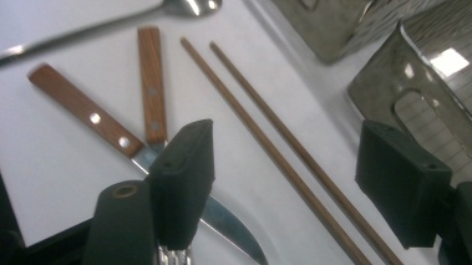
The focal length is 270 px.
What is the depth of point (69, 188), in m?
0.173
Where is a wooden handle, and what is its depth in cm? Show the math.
Pixel: (46, 79)
Edge pixels: (79, 118), (92, 101)
Size in the image = √((92 - 79)² + (118 - 101)²) = 21 px
Physical size ≈ 1.4 cm
Depth = focal length · physical size / size in the image = 270 · 1.4 / 21 = 18.0 cm
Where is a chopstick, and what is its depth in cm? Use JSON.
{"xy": [343, 239], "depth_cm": 18.1}
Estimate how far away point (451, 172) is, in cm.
6.6
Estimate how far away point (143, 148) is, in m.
0.176
